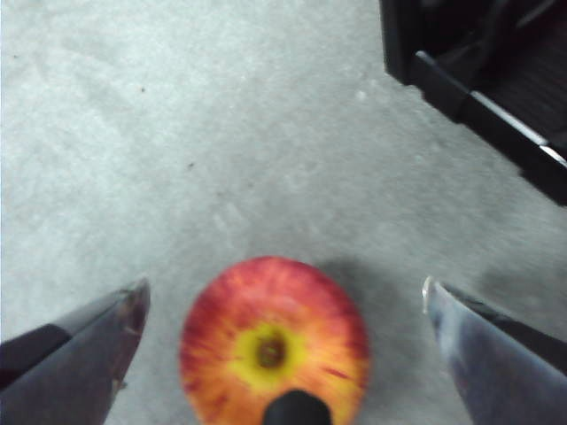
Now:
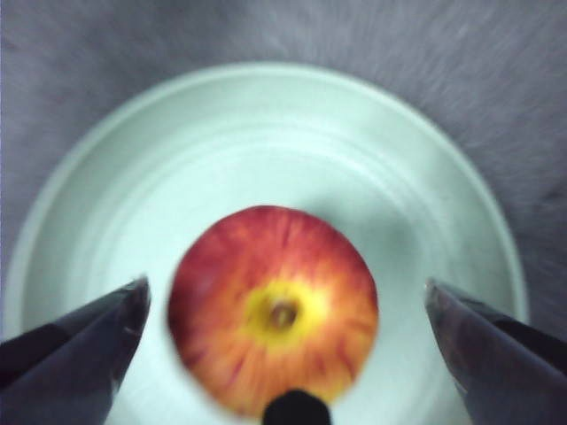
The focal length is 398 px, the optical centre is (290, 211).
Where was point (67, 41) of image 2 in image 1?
[174, 405]
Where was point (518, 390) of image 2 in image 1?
on the gripper
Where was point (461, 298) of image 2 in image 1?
on the gripper
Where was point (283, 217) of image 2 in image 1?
moved
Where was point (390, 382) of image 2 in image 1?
out of view
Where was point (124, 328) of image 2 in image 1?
on the gripper
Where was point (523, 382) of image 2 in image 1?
on the gripper
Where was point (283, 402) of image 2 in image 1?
on the gripper
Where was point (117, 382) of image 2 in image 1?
on the gripper
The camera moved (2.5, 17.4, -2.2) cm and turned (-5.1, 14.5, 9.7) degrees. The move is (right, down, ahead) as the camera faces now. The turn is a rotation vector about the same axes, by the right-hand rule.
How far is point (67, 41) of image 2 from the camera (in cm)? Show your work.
Match in image 1: (174, 405)
Lens distortion: small
Without the rotation = (174, 405) rotated by (5.1, -14.5, -9.7) degrees = (97, 406)
Parallax in y = 406 - 41 = 365 px
Pixels from centre = 406 - 211 = 195 px
Depth = (focal length * move down - pixels from centre * move ahead) / parallax = (398 * 17.4 - 195 * (-2.2)) / 365 = (6925.2 - (-429)) / 365 = 7354.2 / 365 = 20.1 cm
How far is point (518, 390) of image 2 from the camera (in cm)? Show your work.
Match in image 1: it moves with the camera, so can't triangulate
Estimated depth ≈ 9.1 cm
